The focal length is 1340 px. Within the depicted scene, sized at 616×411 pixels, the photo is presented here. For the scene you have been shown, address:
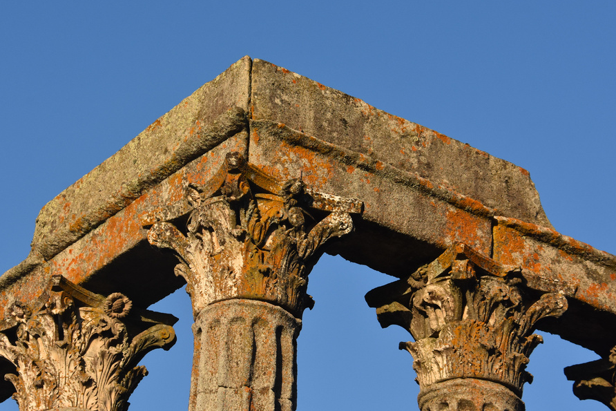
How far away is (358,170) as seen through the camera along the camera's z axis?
46.7ft

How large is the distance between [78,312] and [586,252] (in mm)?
6037

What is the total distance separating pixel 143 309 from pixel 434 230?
11.8 ft

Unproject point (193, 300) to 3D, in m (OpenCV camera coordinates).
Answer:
(-1.14, 0.95, 13.35)

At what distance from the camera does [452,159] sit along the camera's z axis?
15381 millimetres

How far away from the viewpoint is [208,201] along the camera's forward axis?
43.2 ft

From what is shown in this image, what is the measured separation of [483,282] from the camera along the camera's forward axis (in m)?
14.7

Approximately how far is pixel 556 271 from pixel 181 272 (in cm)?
465

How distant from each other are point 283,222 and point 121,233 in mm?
2450

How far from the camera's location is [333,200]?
44.5 ft

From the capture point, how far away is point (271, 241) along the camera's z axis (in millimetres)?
13150

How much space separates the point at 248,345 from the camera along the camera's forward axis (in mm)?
12545

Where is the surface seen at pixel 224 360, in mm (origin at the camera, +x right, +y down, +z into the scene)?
(-783, 1450, 12455)

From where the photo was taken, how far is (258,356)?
41.2ft

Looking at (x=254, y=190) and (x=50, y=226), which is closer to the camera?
(x=254, y=190)

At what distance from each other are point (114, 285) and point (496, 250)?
4381 millimetres

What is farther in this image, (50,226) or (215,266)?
(50,226)

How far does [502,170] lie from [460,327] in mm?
2313

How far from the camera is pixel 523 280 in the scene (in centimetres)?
1492

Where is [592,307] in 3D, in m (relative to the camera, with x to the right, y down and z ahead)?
(3.37, 1.21, 15.84)

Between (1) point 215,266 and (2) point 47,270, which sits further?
(2) point 47,270
